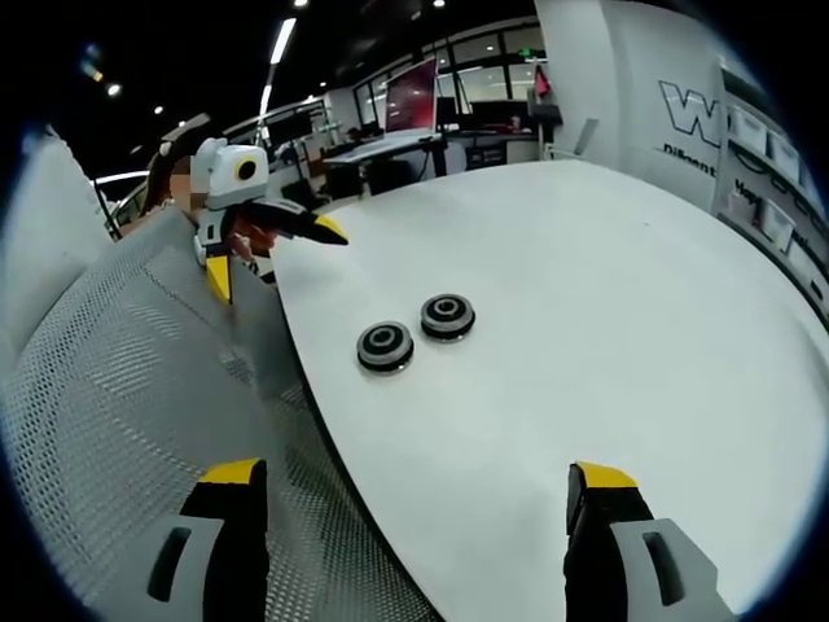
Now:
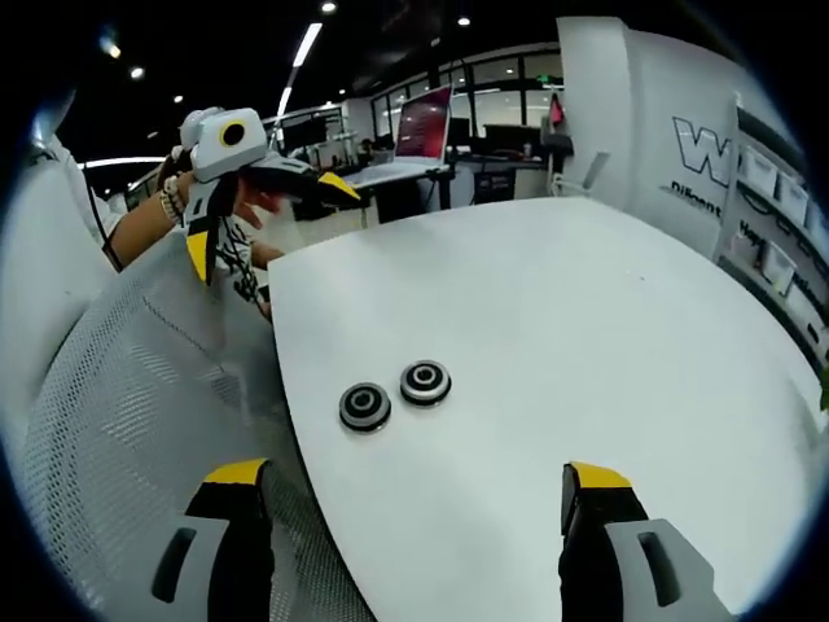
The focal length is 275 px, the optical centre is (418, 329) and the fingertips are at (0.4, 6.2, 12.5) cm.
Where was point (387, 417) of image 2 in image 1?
[409, 355]
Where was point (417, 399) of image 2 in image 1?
[440, 332]
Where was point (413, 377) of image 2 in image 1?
[434, 309]
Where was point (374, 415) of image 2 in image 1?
[395, 351]
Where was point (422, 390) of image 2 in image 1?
[445, 321]
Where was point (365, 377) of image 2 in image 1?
[383, 318]
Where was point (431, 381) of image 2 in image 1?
[454, 312]
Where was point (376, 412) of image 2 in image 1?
[397, 349]
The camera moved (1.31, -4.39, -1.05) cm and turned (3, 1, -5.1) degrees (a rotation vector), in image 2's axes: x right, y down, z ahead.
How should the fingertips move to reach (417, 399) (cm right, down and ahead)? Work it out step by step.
In image 1: (440, 332)
Lens distortion: small
With the camera's turn undone = (440, 332) rotated by (-3, -1, 5.1) degrees = (434, 348)
Shift in y = 348 − 399 = -51 px
Pixels from centre = 348 − 329 = 19 px
Depth = (focal length × move down − pixels from centre × move ahead) / shift = (275 × (-4.39) − 19 × (-1.05)) / (-51) = (-1207.25 − (-19.95)) / (-51) = -1187.3 / (-51) = 23.3 cm
Right of the camera ≈ 0.0 cm
Down from the camera ≈ 6.1 cm
Offset = (right, down, depth) − fingertips = (0.0, 6.1, 23.3) − (0.4, 6.2, 12.5) = (-0.4, -0.1, 10.8) cm
Would closing now pinch that exact spot? no
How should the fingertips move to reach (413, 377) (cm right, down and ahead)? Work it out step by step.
In image 1: (434, 309)
Lens distortion: small
With the camera's turn undone = (434, 309) rotated by (-3, -1, 5.1) degrees = (430, 325)
Shift in y = 325 − 377 = -52 px
Pixels from centre = 325 − 329 = -4 px
Depth = (focal length × move down − pixels from centre × move ahead) / shift = (275 × (-4.39) − (-4) × (-1.05)) / (-52) = (-1207.25 − 4.2) / (-52) = -1211.45 / (-52) = 23.3 cm
Right of the camera = (x − centre x) × depth / focal length = (413 − 418) × 23.3 / 275 = -0.4 cm
Down from the camera = (y − centre y) × depth / focal length = (377 − 329) × 23.3 / 275 = 4.1 cm
Offset = (right, down, depth) − fingertips = (-0.4, 4.1, 23.3) − (0.4, 6.2, 12.5) = (-0.8, -2.1, 10.8) cm
Would closing now pinch that exact spot? no
